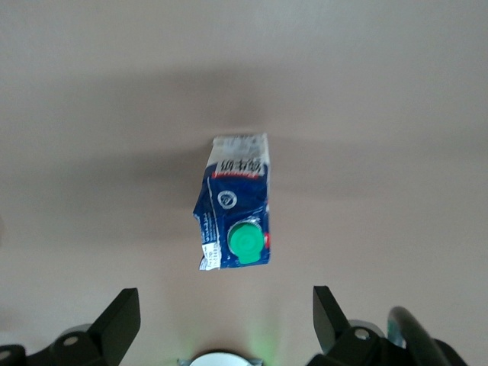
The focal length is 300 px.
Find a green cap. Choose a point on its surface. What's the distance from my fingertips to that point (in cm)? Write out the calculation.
Where the fingertips would meet: pixel (226, 291), depth ~ 16.4 cm
Green cap: pixel (246, 238), depth ~ 26.2 cm
Ahead = object depth - fingertip depth = 26.2 - 16.4 = 9.8 cm
Right of the fingertips ~ 1.2 cm
Down from the fingertips ~ -1.2 cm
Total distance = sqrt(ahead**2 + right**2 + down**2) = sqrt(9.8**2 + 1.2**2 + (-1.2)**2) = 9.9 cm
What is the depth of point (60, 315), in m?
0.59
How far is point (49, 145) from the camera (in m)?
0.44
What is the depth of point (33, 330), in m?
0.62
